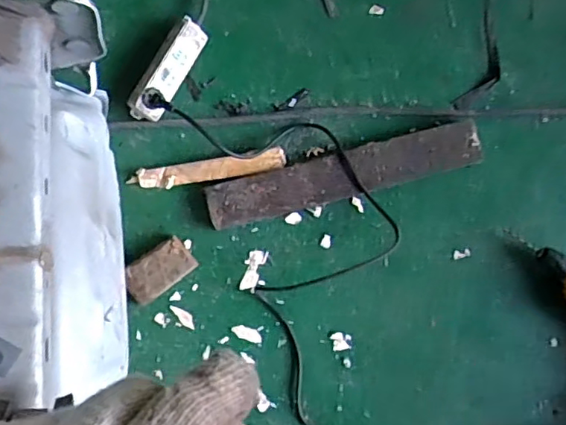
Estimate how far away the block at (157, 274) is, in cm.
92.9
